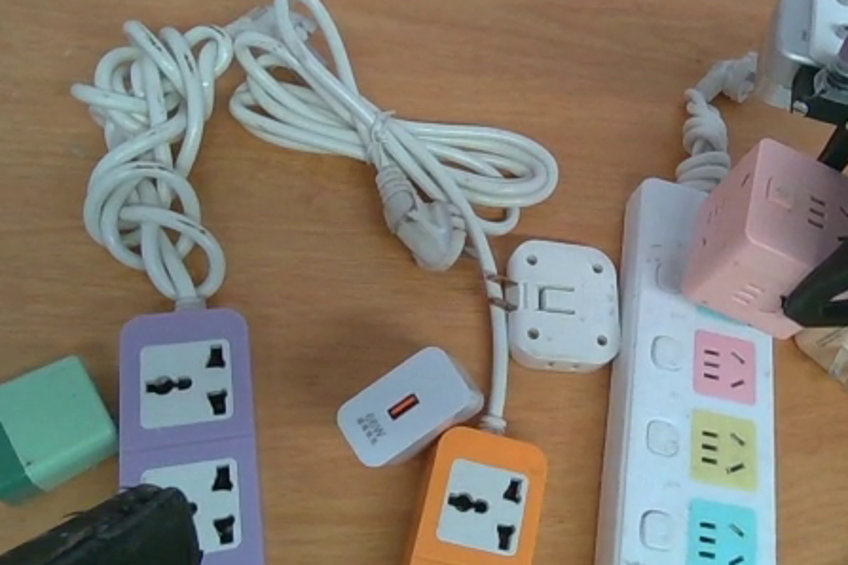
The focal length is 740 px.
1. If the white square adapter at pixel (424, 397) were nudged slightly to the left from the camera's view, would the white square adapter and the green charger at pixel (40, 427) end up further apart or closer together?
closer together
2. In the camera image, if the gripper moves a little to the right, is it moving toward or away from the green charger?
away from
